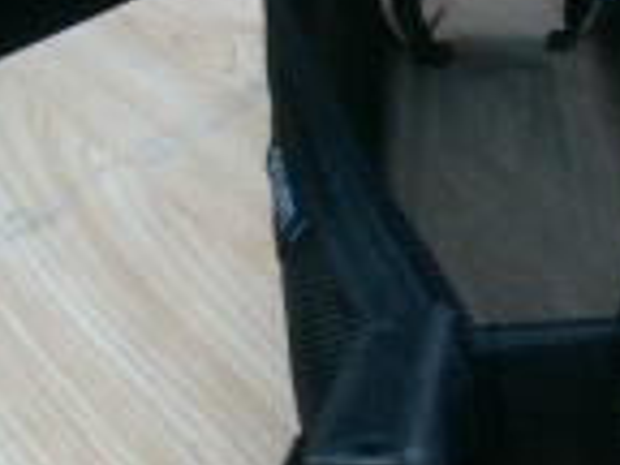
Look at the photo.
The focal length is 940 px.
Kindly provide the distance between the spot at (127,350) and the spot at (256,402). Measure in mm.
Roughly 36 millimeters.

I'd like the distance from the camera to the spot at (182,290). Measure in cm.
23.4 centimeters from the camera.

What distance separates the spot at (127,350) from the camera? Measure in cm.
Its depth is about 22.1 centimeters.

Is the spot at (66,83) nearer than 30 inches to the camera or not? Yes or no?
Yes.

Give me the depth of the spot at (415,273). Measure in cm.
That's 10.8 centimeters.

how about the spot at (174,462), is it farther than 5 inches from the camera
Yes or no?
Yes.

